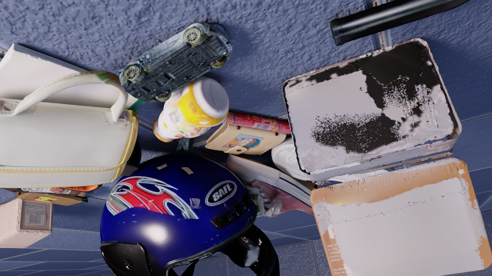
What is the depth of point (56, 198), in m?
0.695
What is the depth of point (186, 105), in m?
0.401
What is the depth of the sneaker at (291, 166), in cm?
66.3
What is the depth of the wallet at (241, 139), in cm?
58.9
